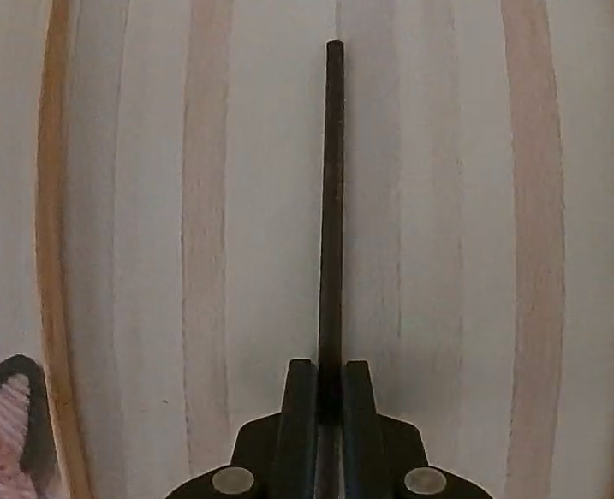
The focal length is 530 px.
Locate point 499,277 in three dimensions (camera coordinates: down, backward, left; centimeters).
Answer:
(0.7, -11.9, -4.5)

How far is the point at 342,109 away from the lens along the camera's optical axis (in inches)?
4.85

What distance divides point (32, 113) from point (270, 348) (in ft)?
0.312

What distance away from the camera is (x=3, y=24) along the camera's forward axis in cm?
13.7

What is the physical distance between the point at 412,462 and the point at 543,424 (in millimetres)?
51

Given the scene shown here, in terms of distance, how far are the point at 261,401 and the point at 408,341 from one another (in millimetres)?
39

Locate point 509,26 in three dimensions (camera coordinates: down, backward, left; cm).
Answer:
(-5.6, -11.8, -5.0)

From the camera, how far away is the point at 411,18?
12.1 centimetres

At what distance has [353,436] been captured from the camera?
0.095 m

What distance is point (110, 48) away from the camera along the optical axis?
0.432 ft

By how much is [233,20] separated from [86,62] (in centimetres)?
4.4

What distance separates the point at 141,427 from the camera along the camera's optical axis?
132 millimetres

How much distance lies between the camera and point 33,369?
0.135 m

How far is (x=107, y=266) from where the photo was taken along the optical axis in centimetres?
13.2

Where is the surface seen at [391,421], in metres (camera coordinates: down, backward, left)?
(0.034, -0.101, -0.017)

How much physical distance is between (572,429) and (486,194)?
6.5 centimetres

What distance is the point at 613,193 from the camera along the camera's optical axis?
0.377ft
